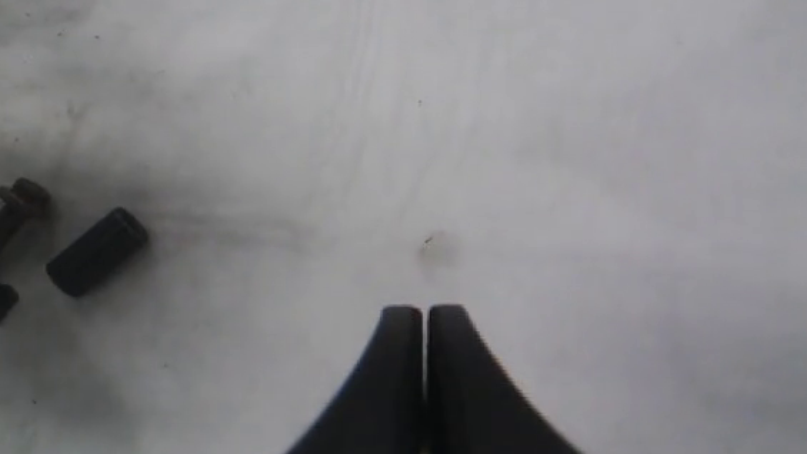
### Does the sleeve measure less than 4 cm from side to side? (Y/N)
Y.

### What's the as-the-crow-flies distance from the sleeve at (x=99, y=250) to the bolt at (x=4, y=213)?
I'd say 4.7 cm.

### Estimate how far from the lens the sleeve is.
It's about 27.0 cm away.

